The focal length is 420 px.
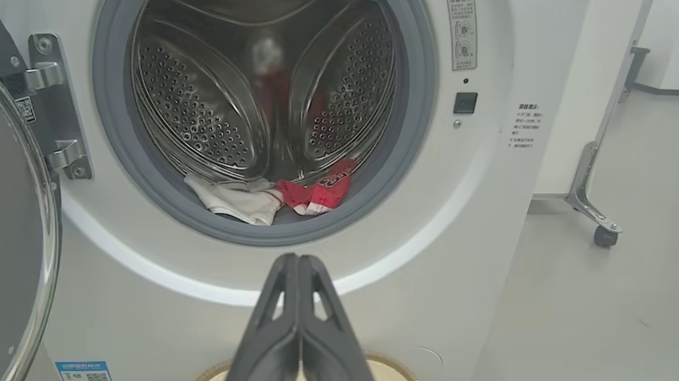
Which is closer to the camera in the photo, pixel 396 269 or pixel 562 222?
pixel 396 269

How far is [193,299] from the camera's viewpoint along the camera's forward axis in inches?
17.76

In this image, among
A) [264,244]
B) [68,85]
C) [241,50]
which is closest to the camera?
[68,85]

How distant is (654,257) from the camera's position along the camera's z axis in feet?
3.584

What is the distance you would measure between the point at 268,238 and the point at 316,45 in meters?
0.375

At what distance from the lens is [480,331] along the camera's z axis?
555 millimetres

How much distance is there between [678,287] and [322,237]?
3.087 ft

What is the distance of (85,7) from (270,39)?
0.360 meters

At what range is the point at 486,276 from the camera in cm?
51.2

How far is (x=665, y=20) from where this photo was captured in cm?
268.4

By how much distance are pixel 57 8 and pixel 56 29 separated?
0.061 ft

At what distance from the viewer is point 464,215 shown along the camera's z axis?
0.464 metres

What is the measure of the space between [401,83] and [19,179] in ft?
1.098

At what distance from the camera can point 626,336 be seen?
2.692 ft

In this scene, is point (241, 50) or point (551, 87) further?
point (241, 50)

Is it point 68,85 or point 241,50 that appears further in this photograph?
point 241,50

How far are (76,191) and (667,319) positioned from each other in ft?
3.518

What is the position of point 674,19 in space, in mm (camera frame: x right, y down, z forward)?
(1986, -1020, 2624)

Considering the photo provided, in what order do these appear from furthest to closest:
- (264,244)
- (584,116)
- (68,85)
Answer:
(584,116) → (264,244) → (68,85)

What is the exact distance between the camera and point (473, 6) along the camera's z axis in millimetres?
384

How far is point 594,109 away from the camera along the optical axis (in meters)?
1.115

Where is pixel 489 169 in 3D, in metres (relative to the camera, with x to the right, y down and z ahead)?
(0.151, -0.019, 0.444)

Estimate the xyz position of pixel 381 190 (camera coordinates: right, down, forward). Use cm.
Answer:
(4.2, 0.2, 45.1)
